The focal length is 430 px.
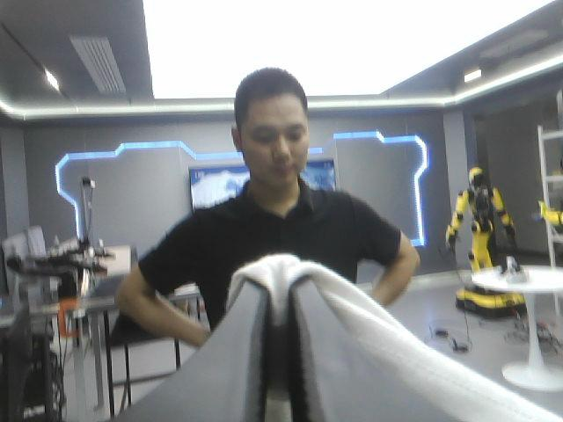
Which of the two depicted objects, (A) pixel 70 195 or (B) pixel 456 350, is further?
(A) pixel 70 195

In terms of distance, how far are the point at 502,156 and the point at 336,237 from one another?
554.3 cm

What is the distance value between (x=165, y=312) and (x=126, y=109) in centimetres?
470.2

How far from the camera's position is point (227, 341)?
0.269 ft

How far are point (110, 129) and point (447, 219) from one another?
4.58 meters

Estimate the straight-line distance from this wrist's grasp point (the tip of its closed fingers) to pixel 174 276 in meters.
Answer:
0.96

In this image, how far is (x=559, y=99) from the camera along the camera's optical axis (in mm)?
4983

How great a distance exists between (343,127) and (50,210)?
3865mm

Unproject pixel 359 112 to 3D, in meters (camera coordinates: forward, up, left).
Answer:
(5.893, 1.048, -1.104)

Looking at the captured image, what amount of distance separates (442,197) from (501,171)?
31.90 inches

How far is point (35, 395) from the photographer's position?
2.26m

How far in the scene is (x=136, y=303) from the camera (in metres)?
1.03

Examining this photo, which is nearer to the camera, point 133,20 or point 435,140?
point 133,20

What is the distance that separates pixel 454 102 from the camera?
6.04m

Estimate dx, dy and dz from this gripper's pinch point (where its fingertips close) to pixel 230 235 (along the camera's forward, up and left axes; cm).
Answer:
(87.5, -7.4, 10.9)

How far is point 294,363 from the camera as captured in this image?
9.4cm

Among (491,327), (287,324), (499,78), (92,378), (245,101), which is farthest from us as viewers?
(499,78)

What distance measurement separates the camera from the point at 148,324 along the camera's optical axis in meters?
1.03

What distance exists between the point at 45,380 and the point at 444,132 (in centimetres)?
557.4

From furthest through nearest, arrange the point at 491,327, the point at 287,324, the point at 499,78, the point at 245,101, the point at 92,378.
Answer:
the point at 499,78, the point at 491,327, the point at 92,378, the point at 245,101, the point at 287,324

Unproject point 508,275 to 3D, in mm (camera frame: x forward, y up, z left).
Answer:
(3208, -632, -1687)

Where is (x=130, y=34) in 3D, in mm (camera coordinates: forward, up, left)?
(3589, 1268, 1203)

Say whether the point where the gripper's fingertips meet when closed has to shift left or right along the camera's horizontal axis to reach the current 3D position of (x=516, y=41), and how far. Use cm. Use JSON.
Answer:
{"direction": "right", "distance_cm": 239.2}

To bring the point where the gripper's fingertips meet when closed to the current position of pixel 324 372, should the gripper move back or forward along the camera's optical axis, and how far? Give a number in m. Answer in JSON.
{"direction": "back", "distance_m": 0.048}

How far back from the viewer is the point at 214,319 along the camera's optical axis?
1.02 m

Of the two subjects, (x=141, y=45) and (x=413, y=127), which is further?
(x=413, y=127)

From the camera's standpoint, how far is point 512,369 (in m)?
3.23
